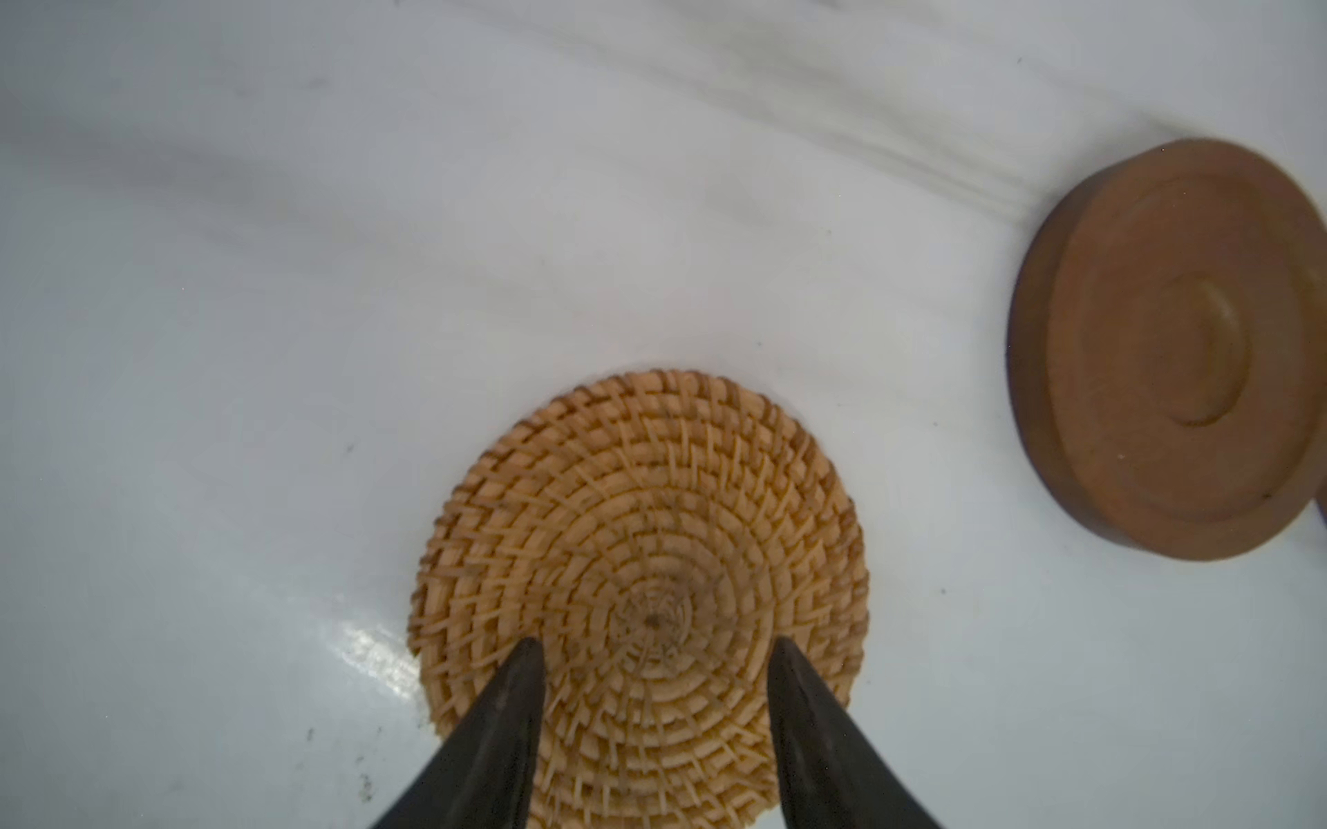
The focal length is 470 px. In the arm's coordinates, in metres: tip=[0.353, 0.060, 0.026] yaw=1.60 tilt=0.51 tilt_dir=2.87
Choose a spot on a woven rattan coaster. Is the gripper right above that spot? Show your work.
Woven rattan coaster: pixel (640, 530)
Going straight down, the gripper lands at: (642, 638)
Error right in the picture ≈ -0.001 m
Error up in the picture ≈ 0.024 m
Picture right, in the arm's axes = (cos(yaw), sin(yaw)) = (cos(1.60), sin(1.60)) = (-0.029, 1.000)
Picture up, in the arm's axes = (-sin(yaw), cos(yaw)) = (-1.000, -0.029)
Move = error right × picture right + error up × picture up = -0.001 × (-0.029, 1.000) + 0.024 × (-1.000, -0.029) = (-0.024, -0.002) m
Goal = tip + move = (0.353, 0.060) + (-0.024, -0.002) = (0.329, 0.058) m
Length of the move = √((-0.024)² + (-0.002)²) = 0.024 m
Lined up (within 0.02 m)? 0.024 ≥ 0.02, so no
